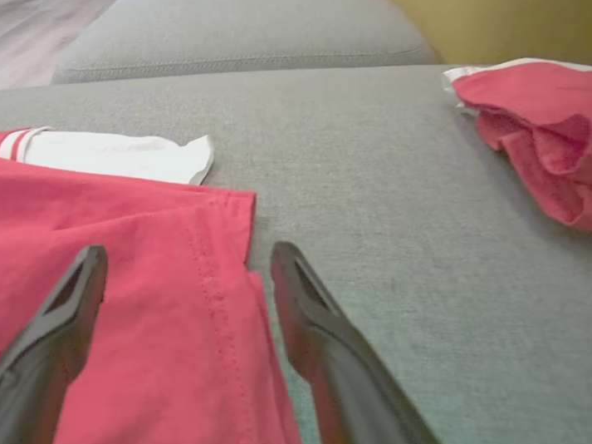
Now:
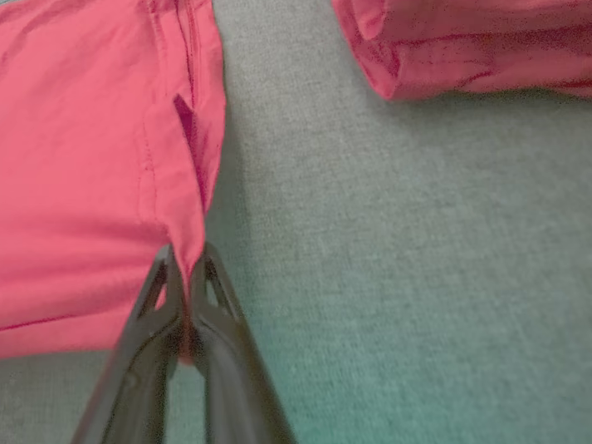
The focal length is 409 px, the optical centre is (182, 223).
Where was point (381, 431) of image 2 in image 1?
out of view
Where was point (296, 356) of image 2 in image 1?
[523, 436]
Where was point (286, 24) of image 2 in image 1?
[433, 149]
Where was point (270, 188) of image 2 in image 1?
[458, 277]
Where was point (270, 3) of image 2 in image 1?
[411, 130]
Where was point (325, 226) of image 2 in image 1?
[521, 320]
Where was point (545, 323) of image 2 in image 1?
out of view
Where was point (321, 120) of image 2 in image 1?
[491, 231]
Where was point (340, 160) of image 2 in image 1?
[519, 267]
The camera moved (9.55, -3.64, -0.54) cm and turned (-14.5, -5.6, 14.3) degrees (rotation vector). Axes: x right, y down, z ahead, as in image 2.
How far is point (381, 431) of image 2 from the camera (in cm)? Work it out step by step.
In image 1: out of view, so can't triangulate
Estimated depth ≈ 11.4 cm
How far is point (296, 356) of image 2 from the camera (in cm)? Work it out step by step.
In image 1: (523, 436)
Lens distortion: too large to triangulate
Estimated depth ≈ 13.0 cm
